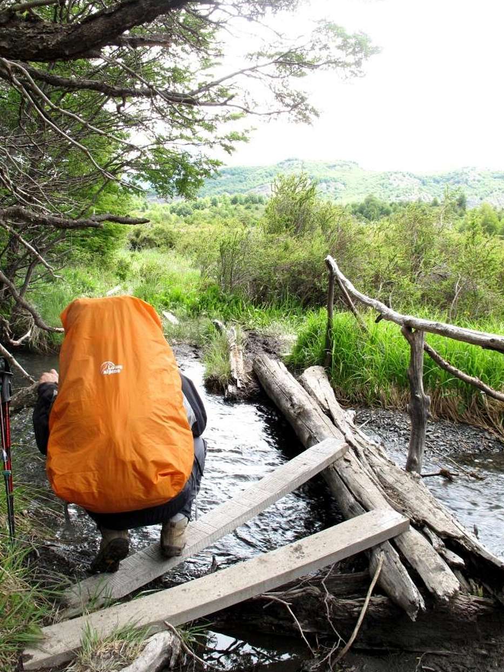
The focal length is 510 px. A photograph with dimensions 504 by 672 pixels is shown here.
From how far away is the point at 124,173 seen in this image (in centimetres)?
714

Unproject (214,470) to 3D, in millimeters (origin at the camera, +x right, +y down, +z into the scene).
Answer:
(-368, 1324, 4995)

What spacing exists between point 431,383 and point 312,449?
248cm

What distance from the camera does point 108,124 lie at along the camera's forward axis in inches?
219

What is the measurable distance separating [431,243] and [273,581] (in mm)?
10125

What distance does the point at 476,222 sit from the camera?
393 inches

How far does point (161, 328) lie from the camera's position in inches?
103

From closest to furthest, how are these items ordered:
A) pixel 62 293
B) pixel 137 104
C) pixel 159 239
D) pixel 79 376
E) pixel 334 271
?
1. pixel 79 376
2. pixel 137 104
3. pixel 334 271
4. pixel 62 293
5. pixel 159 239

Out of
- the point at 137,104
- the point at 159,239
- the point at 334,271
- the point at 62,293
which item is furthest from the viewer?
the point at 159,239

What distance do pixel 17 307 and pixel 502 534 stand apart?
847cm

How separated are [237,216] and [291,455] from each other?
114 feet

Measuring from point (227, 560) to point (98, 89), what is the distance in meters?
3.22

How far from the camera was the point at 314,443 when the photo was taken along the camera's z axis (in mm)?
4950

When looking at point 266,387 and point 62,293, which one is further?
point 62,293

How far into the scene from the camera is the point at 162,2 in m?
2.32

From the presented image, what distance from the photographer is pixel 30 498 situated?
12.2ft

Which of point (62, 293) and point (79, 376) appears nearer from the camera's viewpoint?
point (79, 376)

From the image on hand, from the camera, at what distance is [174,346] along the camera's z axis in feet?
32.7

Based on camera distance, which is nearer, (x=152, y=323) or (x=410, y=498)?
(x=152, y=323)

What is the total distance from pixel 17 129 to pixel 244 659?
5.30 meters

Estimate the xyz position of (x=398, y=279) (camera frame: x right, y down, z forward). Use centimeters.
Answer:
(299, -115, 1043)

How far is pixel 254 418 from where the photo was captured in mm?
6571

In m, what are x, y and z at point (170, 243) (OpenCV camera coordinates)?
(-5.14, -5.86, 31.99)
